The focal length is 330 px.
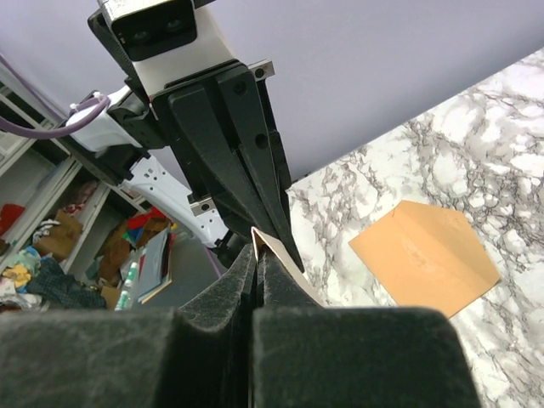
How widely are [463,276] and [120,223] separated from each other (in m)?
3.098

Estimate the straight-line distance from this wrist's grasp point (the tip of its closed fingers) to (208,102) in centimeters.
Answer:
9.3

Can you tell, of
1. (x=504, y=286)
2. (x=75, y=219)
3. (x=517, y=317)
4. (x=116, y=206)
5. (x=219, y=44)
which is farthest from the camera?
(x=116, y=206)

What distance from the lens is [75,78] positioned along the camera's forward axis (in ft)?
2.304

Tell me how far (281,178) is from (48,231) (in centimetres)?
232.8

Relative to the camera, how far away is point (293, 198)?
2.702 feet

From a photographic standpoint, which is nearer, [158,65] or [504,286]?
[158,65]

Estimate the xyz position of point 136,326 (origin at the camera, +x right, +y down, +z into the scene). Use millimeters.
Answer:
(-14, 12, 33)

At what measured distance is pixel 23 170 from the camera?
243.0 centimetres

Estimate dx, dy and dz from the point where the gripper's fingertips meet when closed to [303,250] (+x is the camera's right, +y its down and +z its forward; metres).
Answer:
(0.066, 0.071, 0.540)

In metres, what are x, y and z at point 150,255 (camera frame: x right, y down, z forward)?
(-0.380, 0.149, 1.013)

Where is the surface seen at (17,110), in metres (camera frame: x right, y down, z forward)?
(-1.676, -0.622, 2.144)

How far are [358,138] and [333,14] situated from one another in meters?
0.294

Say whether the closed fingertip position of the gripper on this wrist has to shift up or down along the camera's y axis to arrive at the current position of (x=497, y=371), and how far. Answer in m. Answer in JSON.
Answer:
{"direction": "down", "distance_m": 0.171}

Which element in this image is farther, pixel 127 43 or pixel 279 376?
pixel 127 43

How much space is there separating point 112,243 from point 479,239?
2.681 m

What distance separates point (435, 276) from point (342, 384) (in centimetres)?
52.5

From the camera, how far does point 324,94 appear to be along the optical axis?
76.6 centimetres

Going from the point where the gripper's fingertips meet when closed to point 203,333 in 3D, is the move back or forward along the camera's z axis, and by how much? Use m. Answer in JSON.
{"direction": "back", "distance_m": 0.106}

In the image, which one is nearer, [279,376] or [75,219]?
[279,376]

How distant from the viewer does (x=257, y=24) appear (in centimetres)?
66.8

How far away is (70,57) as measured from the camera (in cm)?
67.6

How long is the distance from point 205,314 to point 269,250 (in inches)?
2.32

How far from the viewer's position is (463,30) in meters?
0.681

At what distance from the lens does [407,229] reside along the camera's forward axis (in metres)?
0.573

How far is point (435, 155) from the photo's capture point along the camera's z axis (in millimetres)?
642

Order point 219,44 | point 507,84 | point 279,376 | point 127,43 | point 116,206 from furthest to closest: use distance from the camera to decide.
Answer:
point 116,206
point 507,84
point 219,44
point 127,43
point 279,376
